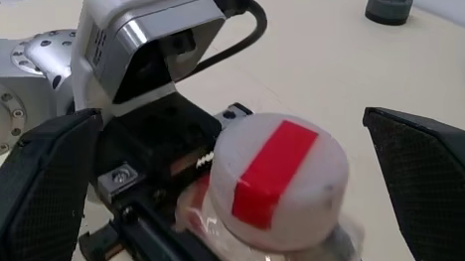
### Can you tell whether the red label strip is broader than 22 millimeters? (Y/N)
N.

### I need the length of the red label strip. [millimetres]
Approx. 32 millimeters.

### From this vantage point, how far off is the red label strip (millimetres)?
Approx. 98 millimeters.

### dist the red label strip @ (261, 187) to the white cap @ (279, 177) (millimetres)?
Approx. 5 millimeters.

